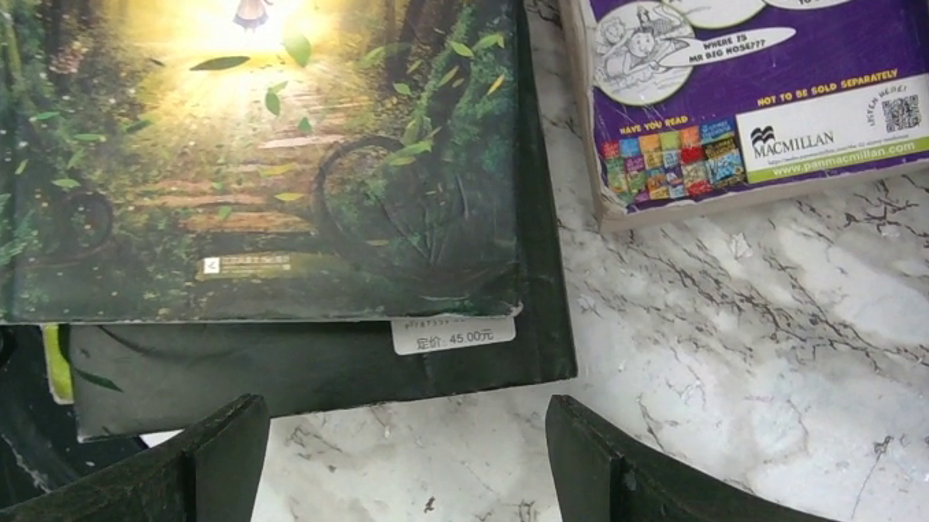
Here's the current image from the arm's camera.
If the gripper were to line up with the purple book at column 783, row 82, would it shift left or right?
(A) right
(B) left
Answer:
(A)
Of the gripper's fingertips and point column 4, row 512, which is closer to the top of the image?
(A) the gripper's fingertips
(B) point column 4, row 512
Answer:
(A)
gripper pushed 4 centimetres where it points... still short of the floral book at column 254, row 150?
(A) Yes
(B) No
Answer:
(A)
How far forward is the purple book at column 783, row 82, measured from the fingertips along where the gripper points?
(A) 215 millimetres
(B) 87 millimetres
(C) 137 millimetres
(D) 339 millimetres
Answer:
(C)
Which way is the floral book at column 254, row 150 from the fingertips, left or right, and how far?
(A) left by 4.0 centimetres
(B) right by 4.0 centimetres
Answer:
(A)
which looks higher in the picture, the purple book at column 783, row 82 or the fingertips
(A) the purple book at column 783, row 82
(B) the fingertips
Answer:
(A)
